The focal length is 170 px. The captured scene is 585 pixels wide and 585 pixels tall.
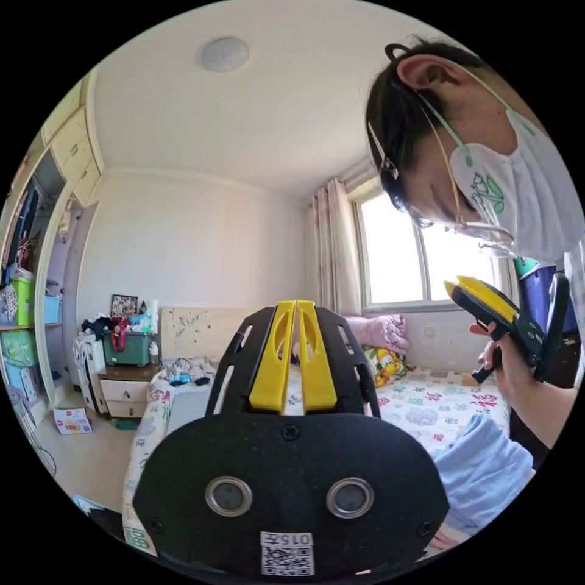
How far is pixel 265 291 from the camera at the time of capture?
2219mm

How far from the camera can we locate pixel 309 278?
254.1 centimetres

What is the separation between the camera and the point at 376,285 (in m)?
1.916

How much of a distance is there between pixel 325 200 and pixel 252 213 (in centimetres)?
101.9

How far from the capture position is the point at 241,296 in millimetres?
2044

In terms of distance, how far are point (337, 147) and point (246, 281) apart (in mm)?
1935

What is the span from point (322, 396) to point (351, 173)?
243.8 centimetres

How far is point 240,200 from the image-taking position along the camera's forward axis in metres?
2.067

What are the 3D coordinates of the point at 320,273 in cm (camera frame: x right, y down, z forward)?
(35.0, -33.1, 221.1)

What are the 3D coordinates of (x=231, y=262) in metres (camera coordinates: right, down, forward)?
(-0.776, -0.439, 1.997)

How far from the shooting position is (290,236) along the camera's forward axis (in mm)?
2465

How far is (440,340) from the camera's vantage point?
1.145 m

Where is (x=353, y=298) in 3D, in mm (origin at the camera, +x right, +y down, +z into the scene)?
(660, -3, 1848)

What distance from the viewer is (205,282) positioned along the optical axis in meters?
1.828

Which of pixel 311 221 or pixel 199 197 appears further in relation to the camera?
pixel 311 221

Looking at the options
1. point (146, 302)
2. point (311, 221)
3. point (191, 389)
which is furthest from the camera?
point (311, 221)

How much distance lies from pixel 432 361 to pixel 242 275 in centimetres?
226.0

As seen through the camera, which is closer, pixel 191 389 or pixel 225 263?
pixel 191 389

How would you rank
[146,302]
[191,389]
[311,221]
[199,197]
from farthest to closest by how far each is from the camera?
[311,221]
[199,197]
[146,302]
[191,389]

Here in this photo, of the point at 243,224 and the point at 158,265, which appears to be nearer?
the point at 158,265

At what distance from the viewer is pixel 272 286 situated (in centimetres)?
227.8

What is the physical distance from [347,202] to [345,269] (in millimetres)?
877

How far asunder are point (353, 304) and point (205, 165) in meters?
2.534
